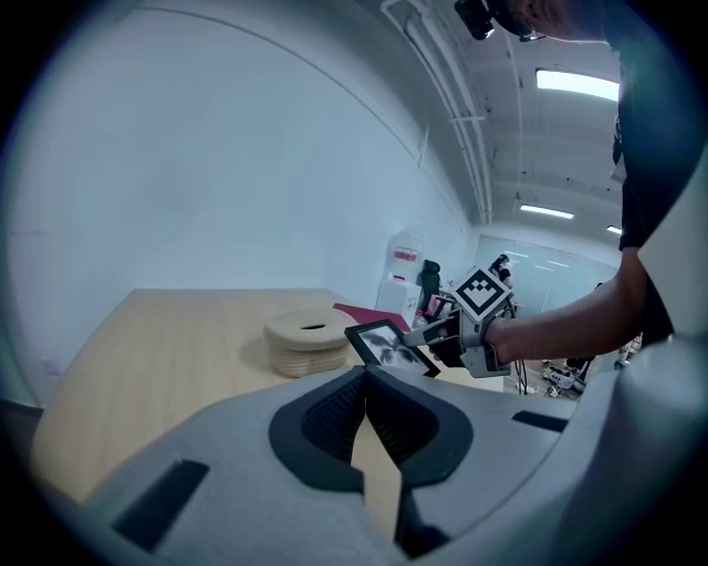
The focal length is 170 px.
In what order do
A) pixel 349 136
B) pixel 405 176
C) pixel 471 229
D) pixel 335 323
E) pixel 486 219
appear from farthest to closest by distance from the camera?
pixel 471 229
pixel 486 219
pixel 405 176
pixel 349 136
pixel 335 323

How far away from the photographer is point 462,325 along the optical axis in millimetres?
218

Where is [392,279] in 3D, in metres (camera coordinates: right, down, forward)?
(0.303, -0.054, 1.528)

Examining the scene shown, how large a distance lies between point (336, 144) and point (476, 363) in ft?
4.09

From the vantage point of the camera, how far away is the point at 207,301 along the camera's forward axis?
506 mm

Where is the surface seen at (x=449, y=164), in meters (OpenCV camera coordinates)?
(1.518, -2.041, 2.258)

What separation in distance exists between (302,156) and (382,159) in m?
0.73

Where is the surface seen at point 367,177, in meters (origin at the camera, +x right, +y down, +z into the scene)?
(0.063, -0.811, 1.131)

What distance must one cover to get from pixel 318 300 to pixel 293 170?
0.70m

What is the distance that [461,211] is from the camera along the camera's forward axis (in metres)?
3.28

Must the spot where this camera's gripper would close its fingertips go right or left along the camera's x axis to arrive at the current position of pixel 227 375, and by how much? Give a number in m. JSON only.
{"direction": "left", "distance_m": 0.259}

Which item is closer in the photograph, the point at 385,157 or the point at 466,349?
the point at 466,349

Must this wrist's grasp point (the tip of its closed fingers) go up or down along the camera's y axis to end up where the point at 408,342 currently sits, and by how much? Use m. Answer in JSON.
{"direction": "down", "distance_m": 0.051}

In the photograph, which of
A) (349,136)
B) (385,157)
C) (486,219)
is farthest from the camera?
(486,219)

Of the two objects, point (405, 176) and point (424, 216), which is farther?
point (424, 216)

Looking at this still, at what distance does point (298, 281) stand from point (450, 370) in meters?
0.87

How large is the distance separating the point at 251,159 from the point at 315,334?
33.25 inches

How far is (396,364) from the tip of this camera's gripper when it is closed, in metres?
0.17

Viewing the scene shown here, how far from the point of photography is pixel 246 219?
666mm

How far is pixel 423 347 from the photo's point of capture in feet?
1.74

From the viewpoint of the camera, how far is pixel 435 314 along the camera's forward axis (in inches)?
75.63

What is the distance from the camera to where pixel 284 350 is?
0.28m

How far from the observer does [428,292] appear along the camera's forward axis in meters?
2.17

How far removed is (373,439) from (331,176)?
117.3 centimetres

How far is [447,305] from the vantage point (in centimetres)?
201.3

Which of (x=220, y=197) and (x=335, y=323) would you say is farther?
(x=220, y=197)

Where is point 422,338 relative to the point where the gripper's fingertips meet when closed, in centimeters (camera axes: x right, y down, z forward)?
(9.9, 3.9, 15.9)
